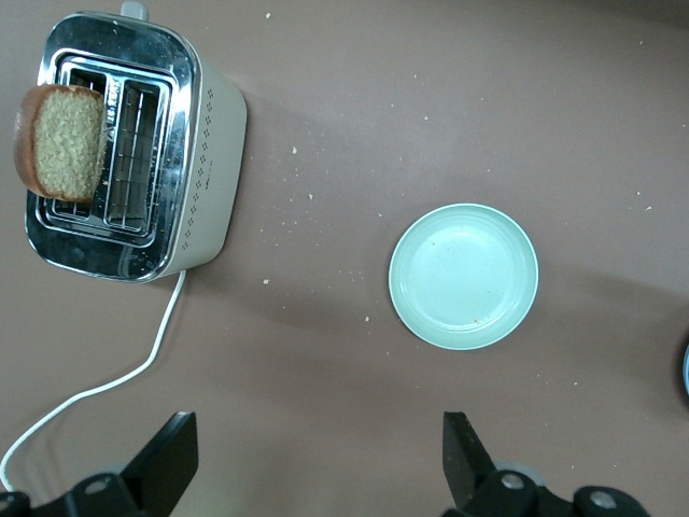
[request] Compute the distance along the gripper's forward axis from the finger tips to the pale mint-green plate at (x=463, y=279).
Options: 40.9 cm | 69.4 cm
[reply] 40.9 cm
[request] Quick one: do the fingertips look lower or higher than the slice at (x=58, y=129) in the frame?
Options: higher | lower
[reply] lower
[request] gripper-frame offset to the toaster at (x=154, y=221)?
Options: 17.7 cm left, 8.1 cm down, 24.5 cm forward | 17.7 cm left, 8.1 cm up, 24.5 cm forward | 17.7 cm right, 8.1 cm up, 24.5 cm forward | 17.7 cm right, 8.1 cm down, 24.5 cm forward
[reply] 17.7 cm left, 8.1 cm up, 24.5 cm forward
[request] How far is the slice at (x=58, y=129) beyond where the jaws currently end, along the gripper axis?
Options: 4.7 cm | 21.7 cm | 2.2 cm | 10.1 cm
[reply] 21.7 cm
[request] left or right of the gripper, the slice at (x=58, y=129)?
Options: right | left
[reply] left
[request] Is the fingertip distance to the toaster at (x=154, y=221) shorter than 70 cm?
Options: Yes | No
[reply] Yes
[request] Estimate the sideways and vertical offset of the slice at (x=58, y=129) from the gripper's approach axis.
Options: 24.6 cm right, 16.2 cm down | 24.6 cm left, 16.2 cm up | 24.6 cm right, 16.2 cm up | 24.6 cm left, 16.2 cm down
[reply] 24.6 cm left, 16.2 cm up
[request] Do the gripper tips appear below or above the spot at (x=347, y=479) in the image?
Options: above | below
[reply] above
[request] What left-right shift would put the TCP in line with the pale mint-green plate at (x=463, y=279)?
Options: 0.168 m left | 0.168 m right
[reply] 0.168 m right
